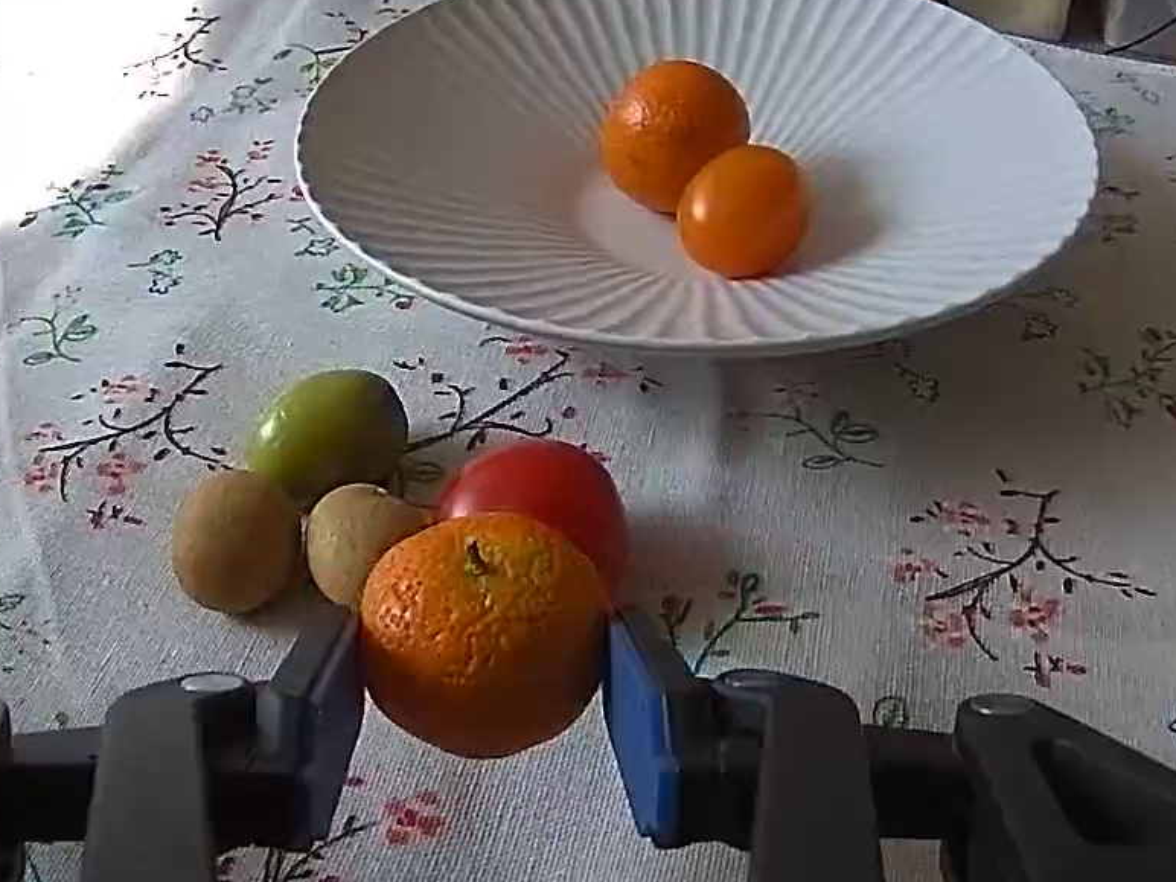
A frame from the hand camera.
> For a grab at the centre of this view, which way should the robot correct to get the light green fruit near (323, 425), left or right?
Left
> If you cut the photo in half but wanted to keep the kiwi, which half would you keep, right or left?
Left
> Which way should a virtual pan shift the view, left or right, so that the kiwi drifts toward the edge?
Right
